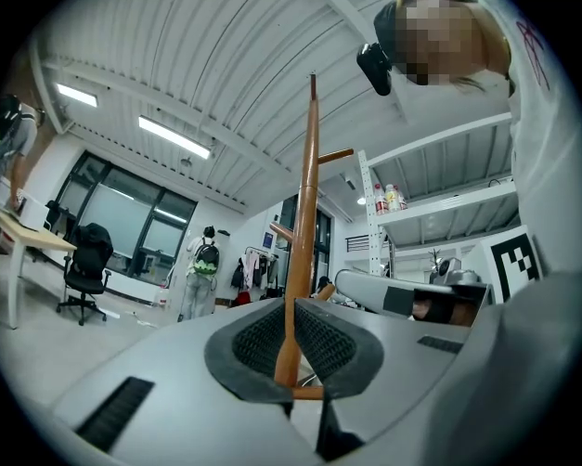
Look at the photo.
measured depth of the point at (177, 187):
2.69 m
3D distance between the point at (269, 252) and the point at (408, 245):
3.42 m
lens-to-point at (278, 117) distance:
1.49 m
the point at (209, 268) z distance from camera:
1.81 m
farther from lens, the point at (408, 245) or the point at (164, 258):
The point at (164, 258)
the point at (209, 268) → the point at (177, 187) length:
2.36 m
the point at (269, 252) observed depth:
3.94 m
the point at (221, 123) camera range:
1.56 m
